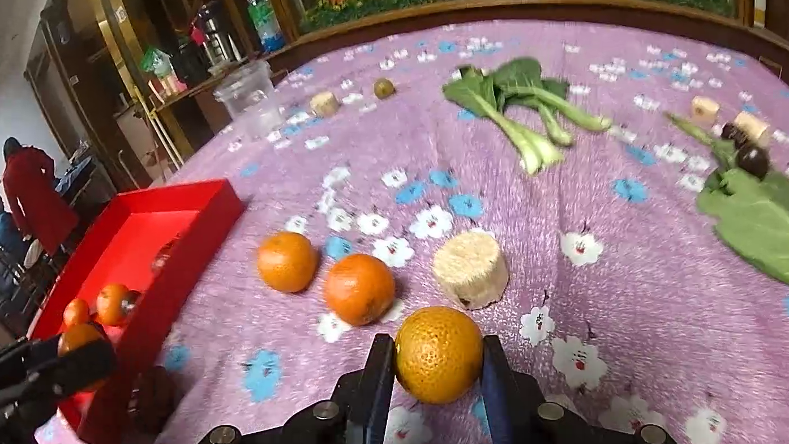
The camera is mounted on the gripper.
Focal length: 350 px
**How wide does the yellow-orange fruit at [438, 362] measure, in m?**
0.028 meters

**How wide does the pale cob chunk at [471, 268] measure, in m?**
0.032 meters

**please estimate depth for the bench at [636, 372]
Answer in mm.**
121 millimeters

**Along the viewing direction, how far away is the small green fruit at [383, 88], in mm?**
353 millimeters

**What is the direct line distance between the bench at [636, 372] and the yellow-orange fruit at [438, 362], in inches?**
3.4 inches

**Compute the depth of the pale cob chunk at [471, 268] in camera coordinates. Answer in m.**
0.147 meters

